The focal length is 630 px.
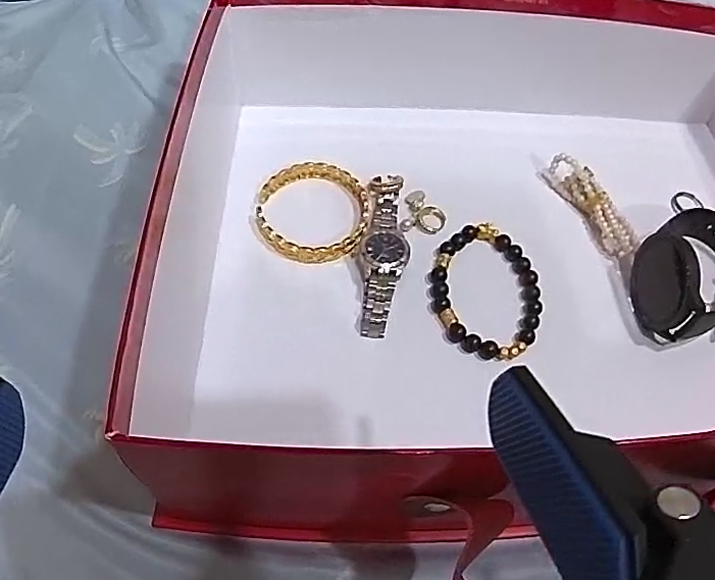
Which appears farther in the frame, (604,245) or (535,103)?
(535,103)

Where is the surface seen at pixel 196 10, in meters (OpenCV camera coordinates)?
(-0.104, -0.185, 0.378)

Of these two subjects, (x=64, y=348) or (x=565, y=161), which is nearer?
(x=64, y=348)

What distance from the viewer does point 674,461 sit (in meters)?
0.174

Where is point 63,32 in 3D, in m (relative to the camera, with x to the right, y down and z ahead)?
(-0.201, -0.177, 0.373)

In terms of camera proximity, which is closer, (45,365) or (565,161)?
(45,365)

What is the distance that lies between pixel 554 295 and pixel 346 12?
7.07 inches

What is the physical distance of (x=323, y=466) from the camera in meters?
0.164

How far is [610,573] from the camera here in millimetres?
74

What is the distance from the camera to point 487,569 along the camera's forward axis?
8.77 inches

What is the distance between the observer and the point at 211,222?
0.288 metres

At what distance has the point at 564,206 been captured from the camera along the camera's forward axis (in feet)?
1.082

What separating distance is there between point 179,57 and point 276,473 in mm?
293

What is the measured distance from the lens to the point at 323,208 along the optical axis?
0.318 m

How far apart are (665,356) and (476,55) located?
190mm

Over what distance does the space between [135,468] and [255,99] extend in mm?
247

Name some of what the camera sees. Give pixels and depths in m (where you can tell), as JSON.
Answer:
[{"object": "gold bracelet", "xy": [308, 216]}, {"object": "black smartwatch", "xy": [691, 282], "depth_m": 0.255}, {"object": "pearl chain", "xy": [589, 201]}, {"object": "silver watch", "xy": [381, 257], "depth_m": 0.290}, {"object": "black bead bracelet", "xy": [487, 277]}, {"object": "red box", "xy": [140, 272], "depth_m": 0.185}]

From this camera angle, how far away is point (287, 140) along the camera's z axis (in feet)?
1.135
